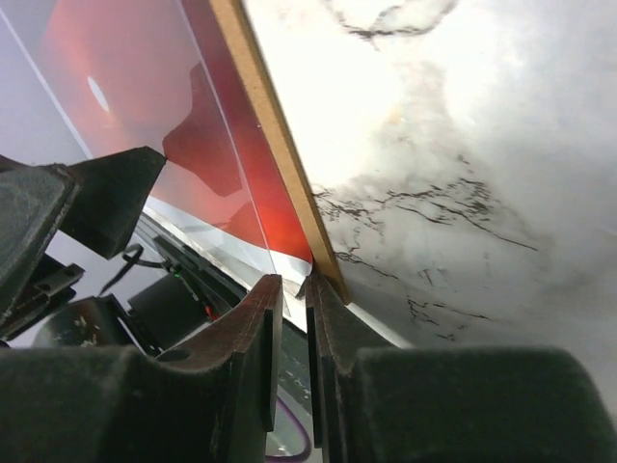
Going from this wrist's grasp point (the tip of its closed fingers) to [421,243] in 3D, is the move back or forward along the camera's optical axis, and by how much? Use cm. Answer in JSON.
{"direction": "back", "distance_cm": 5.3}

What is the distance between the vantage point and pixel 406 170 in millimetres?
86

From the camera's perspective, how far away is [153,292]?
1.157 feet

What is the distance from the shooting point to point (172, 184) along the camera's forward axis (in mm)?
241

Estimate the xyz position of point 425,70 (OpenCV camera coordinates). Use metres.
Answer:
(0.021, -0.030, 0.069)

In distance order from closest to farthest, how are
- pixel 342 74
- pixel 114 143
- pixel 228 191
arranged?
1. pixel 342 74
2. pixel 228 191
3. pixel 114 143

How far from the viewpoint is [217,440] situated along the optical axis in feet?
0.20

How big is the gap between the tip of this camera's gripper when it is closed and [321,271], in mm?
13

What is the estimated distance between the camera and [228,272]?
0.26 metres

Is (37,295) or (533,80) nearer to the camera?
(533,80)

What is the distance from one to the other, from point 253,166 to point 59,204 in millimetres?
72

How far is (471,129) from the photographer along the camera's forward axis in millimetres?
69

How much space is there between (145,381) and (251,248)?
155 millimetres

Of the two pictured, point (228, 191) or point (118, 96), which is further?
point (118, 96)

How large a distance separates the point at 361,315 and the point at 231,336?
0.07 meters

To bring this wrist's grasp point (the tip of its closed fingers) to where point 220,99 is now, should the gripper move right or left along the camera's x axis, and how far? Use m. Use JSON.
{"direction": "left", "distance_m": 0.025}

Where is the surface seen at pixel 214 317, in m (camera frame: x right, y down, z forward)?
(-0.095, 0.083, 0.372)

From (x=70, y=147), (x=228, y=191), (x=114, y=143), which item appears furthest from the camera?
(x=70, y=147)

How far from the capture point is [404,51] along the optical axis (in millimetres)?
70

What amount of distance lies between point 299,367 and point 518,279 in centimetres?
21.1

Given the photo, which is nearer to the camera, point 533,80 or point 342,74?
point 533,80

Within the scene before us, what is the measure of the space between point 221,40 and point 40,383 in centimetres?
10.2

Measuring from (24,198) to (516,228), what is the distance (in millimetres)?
156

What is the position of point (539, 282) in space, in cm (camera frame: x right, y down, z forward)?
(4.6, 1.0, 7.5)

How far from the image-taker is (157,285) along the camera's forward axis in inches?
14.22

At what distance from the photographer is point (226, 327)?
91 millimetres

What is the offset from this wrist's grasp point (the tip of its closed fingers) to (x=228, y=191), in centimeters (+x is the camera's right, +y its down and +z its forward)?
(-3.1, -3.9, 2.1)
